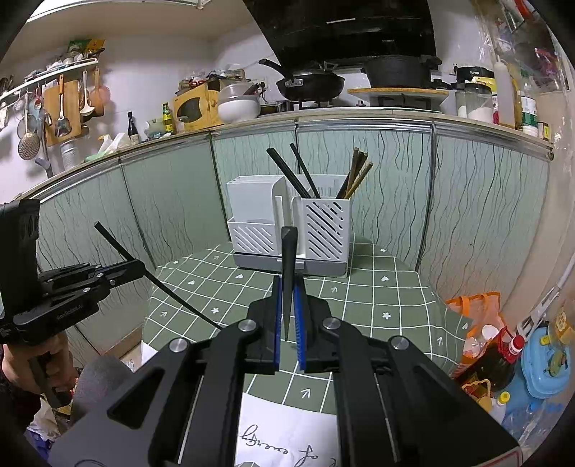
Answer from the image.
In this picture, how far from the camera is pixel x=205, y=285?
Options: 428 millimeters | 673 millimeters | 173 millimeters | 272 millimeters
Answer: 428 millimeters
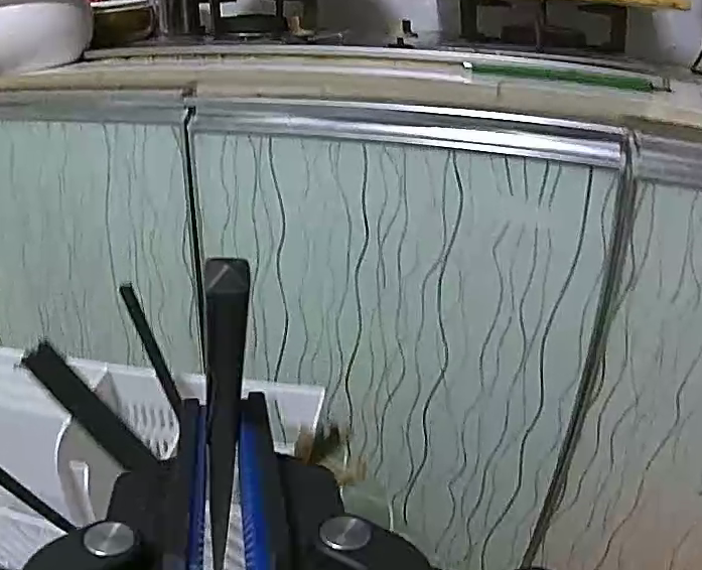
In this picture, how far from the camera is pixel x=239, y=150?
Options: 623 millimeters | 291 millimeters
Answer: 623 millimeters
